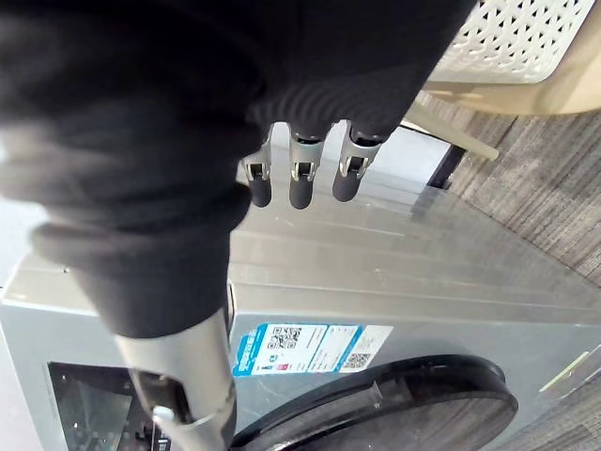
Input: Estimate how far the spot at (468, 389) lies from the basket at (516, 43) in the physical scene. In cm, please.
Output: 28.8 centimetres
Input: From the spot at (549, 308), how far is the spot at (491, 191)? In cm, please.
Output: 42.7 centimetres
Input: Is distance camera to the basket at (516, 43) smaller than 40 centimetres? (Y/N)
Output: Y
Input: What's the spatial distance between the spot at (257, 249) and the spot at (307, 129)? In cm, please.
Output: 16.8 centimetres
